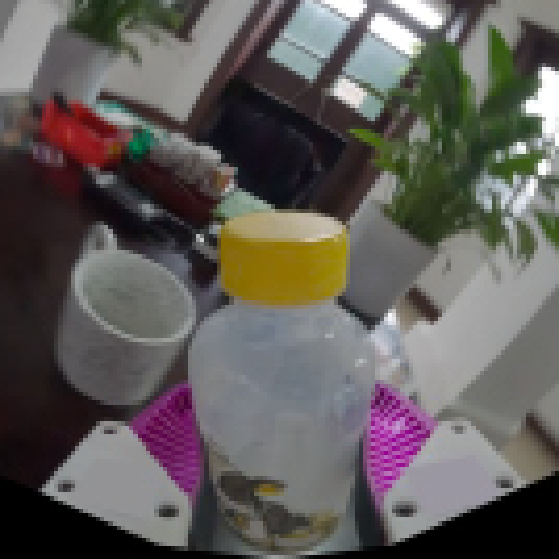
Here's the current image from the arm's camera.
**Question:** Is the spot at pixel column 406, row 47 located more distant from the camera compared to the spot at pixel column 423, row 327? (yes/no)
**Answer:** Yes.

**Question:** the depth at the spot at pixel column 402, row 39 in metres?
**Answer:** 2.89

**Question:** Find the depth of the spot at pixel column 423, row 390. Give it in metres.
**Answer:** 1.29

**Question:** does the spot at pixel column 373, row 177 exceed 7.2 metres in distance from the camera
(yes/no)
**Answer:** No.

